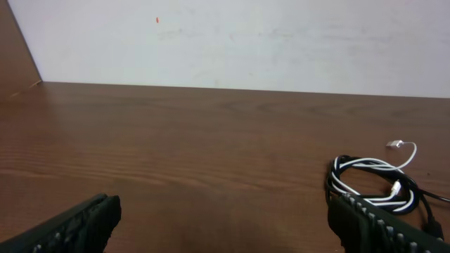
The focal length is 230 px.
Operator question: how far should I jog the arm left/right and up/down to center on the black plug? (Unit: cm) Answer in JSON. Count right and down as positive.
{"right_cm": 23.7, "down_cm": 14.8}
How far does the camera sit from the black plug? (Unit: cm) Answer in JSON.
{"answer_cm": 26.1}
